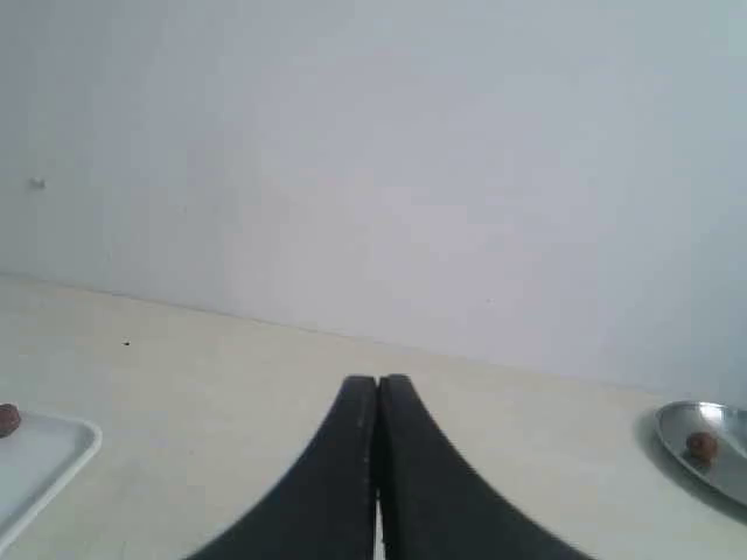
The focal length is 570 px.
Q: In the direction the fingers point, how far is the white tray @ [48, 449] ahead of the jaws? Tell me briefly.
A: Around 25.1 centimetres forward.
Q: How far does the white tray sit to either side of the jaws? Tell me briefly.
A: 23.5 centimetres left, more or less.
